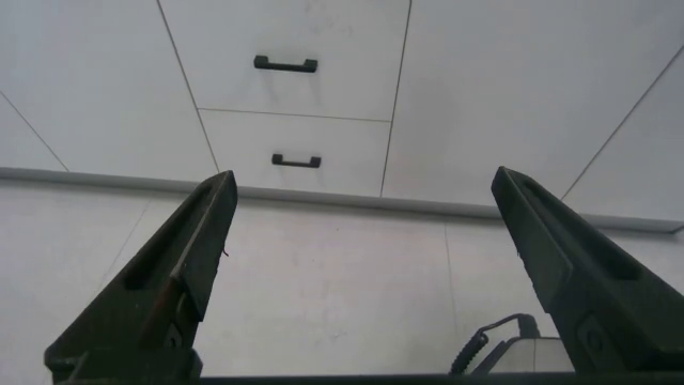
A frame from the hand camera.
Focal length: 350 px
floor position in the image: x=321, y=279
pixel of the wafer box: Wafer box not found.
